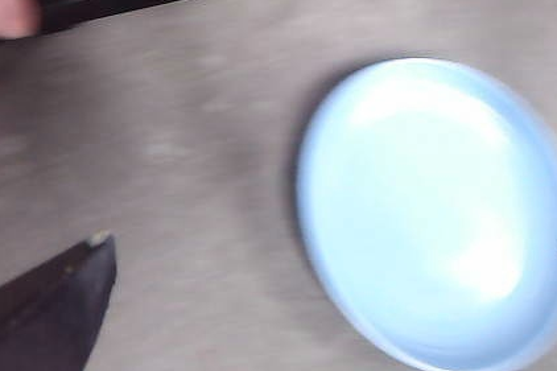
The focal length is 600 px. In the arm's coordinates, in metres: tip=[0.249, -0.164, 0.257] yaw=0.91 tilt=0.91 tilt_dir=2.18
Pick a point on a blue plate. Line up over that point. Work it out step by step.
Blue plate: at (438, 214)
Spot straight below the gripper: (189, 357)
Error right in the image ≈ 0.153 m
Error up in the image ≈ 0.093 m
Image right, in the arm's axes = (cos(yaw), sin(yaw)) = (cos(0.91), sin(0.91)) = (0.614, 0.790)
Image up, in the arm's axes = (-sin(yaw), cos(yaw)) = (-0.790, 0.614)
Move = error right × image right + error up × image up = 0.153 × (0.614, 0.790) + 0.093 × (-0.790, 0.614) = (0.020, 0.178) m
New position = tip + move = (0.249, -0.164) + (0.020, 0.178) = (0.269, 0.014) m
Length of the move = √(0.020² + 0.178²) = 0.179 m
Lined up before moving (within 0.02 m)? 0.179 ≥ 0.02, so no
